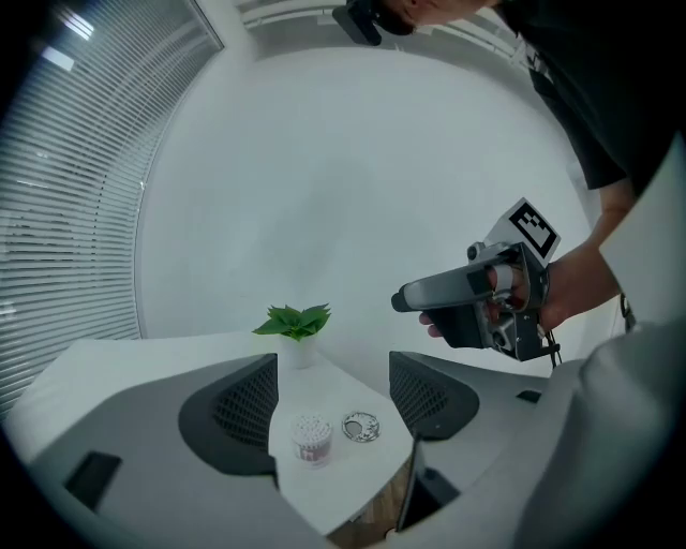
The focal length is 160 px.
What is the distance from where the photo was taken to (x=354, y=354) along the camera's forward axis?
66.5 cm

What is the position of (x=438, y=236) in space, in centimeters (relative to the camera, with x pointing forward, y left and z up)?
(62.1, -41.3, 15.9)

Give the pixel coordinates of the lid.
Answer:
(362, 426)

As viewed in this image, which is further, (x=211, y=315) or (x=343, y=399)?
(x=211, y=315)

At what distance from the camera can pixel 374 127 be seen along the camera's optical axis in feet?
2.006

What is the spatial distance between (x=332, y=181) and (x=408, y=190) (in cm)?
32.9

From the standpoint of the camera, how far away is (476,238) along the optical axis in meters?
0.610

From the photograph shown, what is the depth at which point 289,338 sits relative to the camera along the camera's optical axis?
0.355 m

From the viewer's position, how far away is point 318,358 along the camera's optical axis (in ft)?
1.441

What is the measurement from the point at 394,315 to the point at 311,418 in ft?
1.637

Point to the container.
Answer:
[312, 438]

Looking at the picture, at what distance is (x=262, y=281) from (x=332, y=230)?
0.387 meters

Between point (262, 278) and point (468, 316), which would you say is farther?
point (262, 278)

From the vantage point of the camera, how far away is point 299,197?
650 mm

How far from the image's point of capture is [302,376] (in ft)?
1.161

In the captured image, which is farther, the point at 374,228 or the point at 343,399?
the point at 374,228

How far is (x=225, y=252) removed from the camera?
0.659 metres

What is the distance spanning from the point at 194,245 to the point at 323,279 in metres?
0.654

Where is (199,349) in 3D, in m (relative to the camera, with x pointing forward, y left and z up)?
(0.380, 0.443, -0.236)
